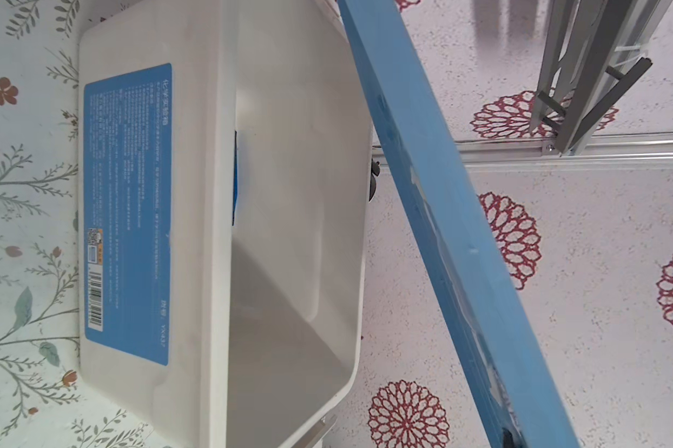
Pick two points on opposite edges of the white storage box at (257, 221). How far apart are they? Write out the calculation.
Actual size ≈ 25.8 cm
Edge pixels: (80, 221), (363, 222)
Apparent size = √((363 - 80)² + (222 - 221)²) = 283 px
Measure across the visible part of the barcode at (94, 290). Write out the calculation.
Actual size ≈ 4.6 cm
Edge pixels: (94, 265), (94, 329)
Apparent size = 329 - 265 = 64 px
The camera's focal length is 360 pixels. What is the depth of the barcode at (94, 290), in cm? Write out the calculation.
Depth = focal length · actual size / apparent size = 360 · 4.6 / 64 = 25.9 cm
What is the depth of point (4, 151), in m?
0.25
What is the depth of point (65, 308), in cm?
29.0
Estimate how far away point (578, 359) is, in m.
0.65
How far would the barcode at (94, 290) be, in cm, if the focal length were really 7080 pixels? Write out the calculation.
Depth = focal length · actual size / apparent size = 7080 · 4.6 / 64 = 508.9 cm
